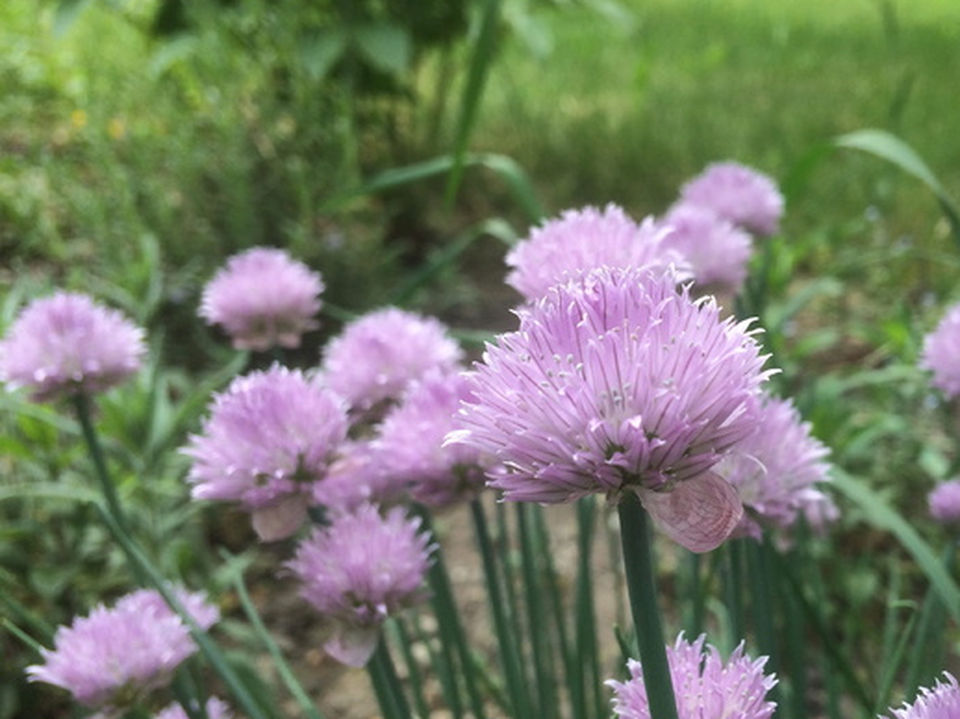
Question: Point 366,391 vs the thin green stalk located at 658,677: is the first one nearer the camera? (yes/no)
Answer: no

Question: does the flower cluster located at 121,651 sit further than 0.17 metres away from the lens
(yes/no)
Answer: yes

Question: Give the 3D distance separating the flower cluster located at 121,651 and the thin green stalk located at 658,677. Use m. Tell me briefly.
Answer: I get 0.142 metres.

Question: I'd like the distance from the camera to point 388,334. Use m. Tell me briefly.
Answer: Roughly 0.340 metres from the viewpoint.

